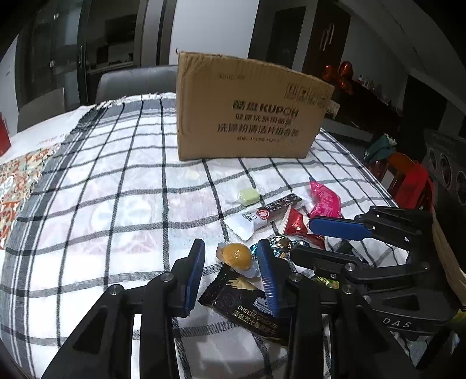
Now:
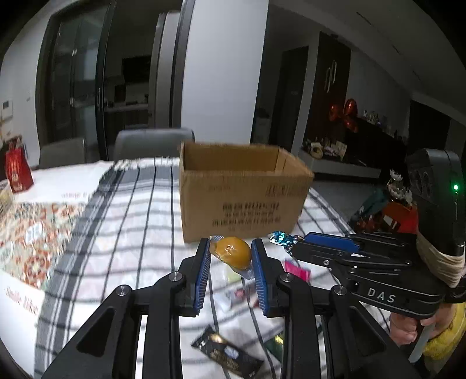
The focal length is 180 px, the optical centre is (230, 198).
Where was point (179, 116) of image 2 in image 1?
[166, 64]
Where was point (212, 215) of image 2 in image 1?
[219, 115]
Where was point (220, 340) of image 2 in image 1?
[247, 287]
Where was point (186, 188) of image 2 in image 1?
[189, 75]
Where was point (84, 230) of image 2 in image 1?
[56, 166]
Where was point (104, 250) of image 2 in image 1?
[77, 181]
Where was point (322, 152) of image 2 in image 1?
hidden
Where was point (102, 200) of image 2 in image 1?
[80, 134]
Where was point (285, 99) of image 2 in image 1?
[277, 56]
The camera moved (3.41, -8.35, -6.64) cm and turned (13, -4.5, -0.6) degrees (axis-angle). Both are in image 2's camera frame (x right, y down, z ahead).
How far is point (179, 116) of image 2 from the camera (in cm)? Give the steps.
In image 1: (166, 64)
Lens distortion: too large to triangulate
Depth by eye ~ 125.4 cm
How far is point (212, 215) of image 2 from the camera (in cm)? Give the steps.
In image 1: (219, 115)
Lens distortion: too large to triangulate
Depth by eye ~ 29.6 cm
